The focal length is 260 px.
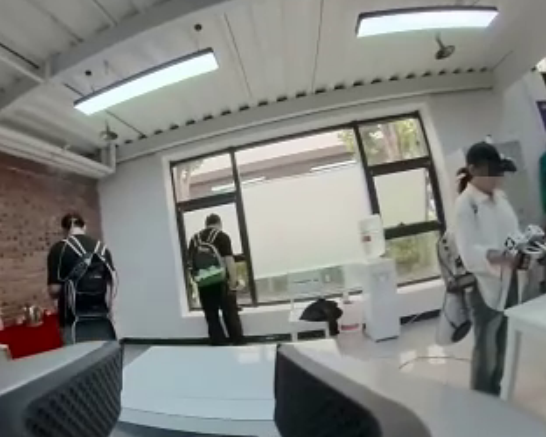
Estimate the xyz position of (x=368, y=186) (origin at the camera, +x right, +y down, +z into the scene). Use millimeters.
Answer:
(1262, -419, 3531)

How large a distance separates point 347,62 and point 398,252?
242.0 centimetres

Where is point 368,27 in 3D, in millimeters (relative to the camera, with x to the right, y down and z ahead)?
(713, -1283, 1611)

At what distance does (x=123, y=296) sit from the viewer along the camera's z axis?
10.777 ft

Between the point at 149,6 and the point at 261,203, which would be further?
the point at 261,203

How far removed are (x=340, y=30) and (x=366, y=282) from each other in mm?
2458

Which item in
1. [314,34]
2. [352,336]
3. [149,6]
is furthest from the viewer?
[352,336]

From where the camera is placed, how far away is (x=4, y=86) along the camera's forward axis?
1403mm

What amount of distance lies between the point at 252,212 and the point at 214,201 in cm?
55.9

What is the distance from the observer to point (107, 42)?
1388 millimetres

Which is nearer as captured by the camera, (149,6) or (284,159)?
(149,6)

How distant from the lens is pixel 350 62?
8.686ft

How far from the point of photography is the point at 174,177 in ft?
12.060

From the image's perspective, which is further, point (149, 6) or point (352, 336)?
point (352, 336)

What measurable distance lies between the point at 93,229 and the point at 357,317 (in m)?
3.594

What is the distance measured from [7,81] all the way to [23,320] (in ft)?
7.595

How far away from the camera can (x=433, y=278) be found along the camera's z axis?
3.431 m

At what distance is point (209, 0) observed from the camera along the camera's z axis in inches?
53.43

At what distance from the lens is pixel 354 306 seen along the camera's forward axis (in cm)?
280.7

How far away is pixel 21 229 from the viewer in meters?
1.960

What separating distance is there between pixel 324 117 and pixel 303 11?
161.1cm

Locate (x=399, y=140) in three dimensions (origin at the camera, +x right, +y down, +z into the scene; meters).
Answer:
(1.753, -1.035, 3.543)

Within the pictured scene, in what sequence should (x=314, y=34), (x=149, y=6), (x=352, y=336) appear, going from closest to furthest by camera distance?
1. (x=149, y=6)
2. (x=314, y=34)
3. (x=352, y=336)
